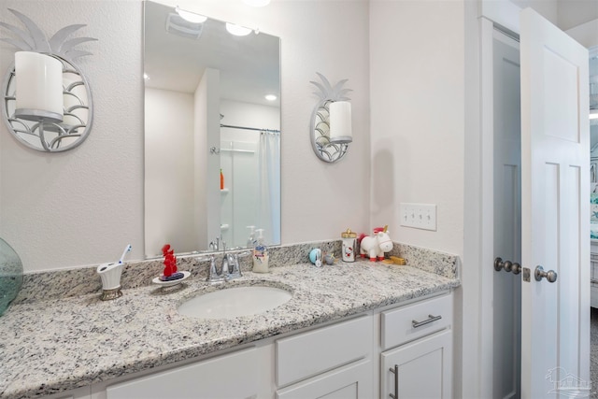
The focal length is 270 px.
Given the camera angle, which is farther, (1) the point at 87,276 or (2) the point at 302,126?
(2) the point at 302,126

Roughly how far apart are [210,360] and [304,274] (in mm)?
609

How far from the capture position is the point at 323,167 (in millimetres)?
1526

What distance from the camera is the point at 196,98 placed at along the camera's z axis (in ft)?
4.00

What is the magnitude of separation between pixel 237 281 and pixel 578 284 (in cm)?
168

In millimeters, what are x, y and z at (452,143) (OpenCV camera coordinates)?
(675, -246, 1201)

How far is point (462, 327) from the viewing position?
117cm

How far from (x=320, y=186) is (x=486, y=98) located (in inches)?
34.1

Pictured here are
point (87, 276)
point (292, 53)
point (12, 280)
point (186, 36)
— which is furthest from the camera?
point (292, 53)

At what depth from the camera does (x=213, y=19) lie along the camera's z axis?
1.25 meters

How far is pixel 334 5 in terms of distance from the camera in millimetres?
1553

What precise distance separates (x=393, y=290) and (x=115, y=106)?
1.29 m

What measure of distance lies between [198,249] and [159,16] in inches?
39.4

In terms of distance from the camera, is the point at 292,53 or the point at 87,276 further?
the point at 292,53

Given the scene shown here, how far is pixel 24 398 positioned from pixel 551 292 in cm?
178

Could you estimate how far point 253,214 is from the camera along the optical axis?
1340mm

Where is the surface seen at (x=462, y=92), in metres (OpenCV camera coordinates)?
(0.69, -0.45, 1.17)

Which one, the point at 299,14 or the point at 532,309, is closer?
the point at 532,309

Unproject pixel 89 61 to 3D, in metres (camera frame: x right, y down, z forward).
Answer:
(-0.79, -0.52, 1.03)

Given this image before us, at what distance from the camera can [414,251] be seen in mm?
1372

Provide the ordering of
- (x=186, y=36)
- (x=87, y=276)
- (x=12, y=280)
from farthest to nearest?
(x=186, y=36) → (x=87, y=276) → (x=12, y=280)

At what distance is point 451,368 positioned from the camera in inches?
46.5

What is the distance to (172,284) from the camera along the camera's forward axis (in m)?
1.04
